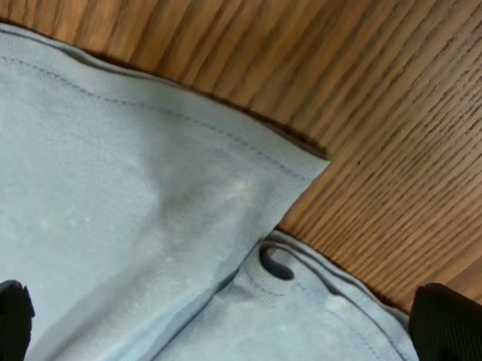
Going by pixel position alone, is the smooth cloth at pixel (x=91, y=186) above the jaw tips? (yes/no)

Yes.

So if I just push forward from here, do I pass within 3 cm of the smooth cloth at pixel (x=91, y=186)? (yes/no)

No.

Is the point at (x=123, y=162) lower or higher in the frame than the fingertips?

Higher.

